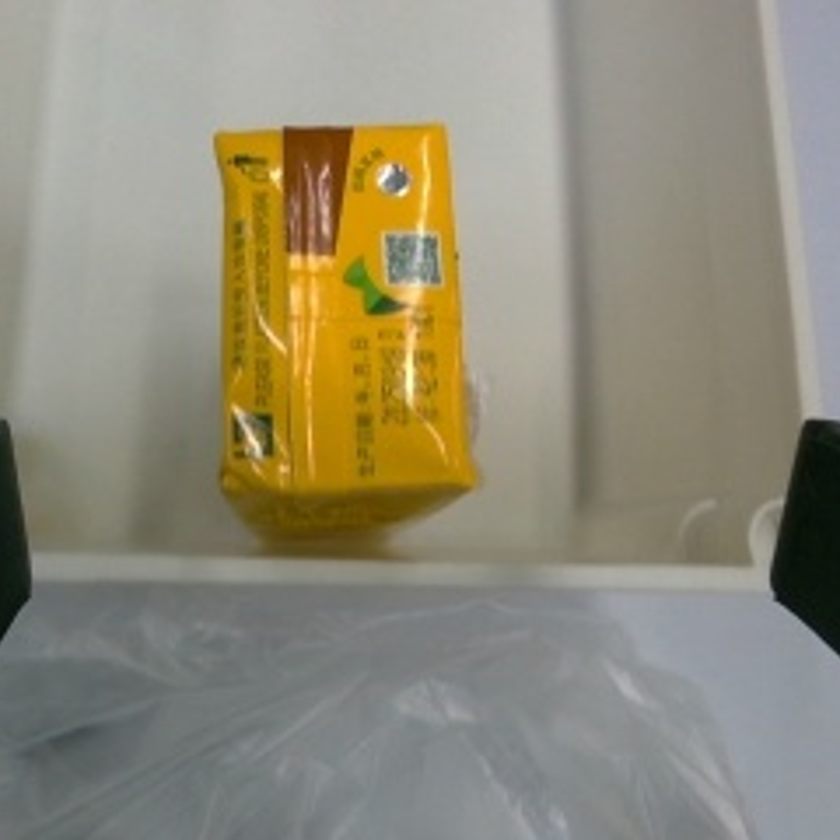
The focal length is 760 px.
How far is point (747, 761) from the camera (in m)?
0.22
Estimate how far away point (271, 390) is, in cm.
11.8
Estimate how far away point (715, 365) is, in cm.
18.2
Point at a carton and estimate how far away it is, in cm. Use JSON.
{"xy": [341, 323], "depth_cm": 12.0}
